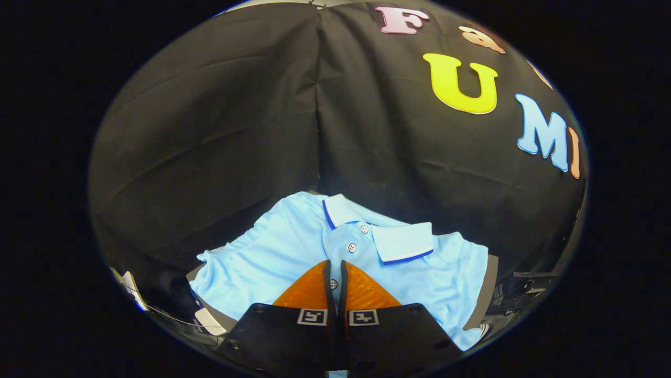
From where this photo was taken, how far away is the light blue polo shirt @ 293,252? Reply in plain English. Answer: Relative to the camera, the light blue polo shirt @ 293,252 sits at a depth of 21.0 cm.
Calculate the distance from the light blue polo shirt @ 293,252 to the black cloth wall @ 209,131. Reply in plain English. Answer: The distance of the light blue polo shirt @ 293,252 from the black cloth wall @ 209,131 is about 53.5 cm.
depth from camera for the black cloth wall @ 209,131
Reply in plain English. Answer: From the viewpoint of this photo, the black cloth wall @ 209,131 is 40.6 cm away.
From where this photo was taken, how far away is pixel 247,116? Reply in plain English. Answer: Measured from the camera, pixel 247,116 is 48.1 cm away.
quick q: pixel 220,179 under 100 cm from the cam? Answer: Yes
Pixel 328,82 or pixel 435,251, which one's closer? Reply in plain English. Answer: Of pixel 435,251 and pixel 328,82, the camera is closer to pixel 435,251.
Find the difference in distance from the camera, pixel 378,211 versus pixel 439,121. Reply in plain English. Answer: The distance from the camera to pixel 378,211 minus the distance to pixel 439,121 comes out to 35.6 cm.
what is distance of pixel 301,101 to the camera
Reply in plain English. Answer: Pixel 301,101 appears at a camera distance of 59.6 cm.
